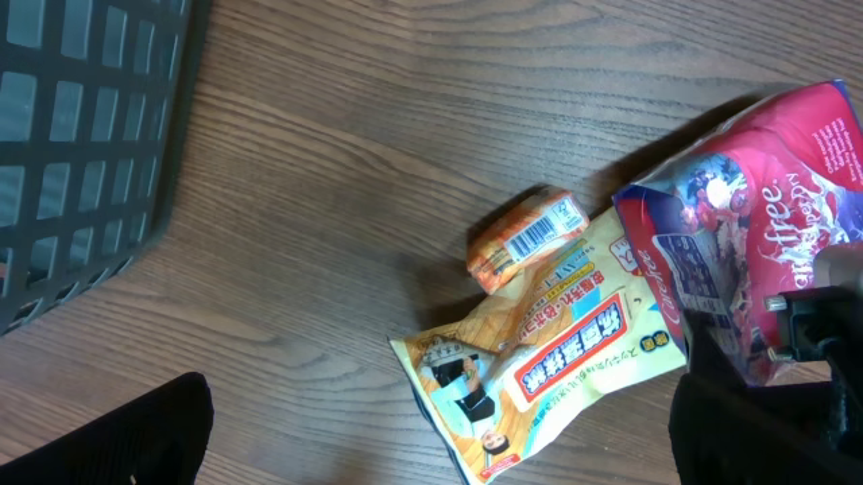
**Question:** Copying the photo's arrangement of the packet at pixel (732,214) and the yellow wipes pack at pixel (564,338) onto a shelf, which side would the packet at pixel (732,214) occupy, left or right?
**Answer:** right

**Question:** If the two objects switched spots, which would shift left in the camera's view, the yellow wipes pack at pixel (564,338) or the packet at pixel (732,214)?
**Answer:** the packet

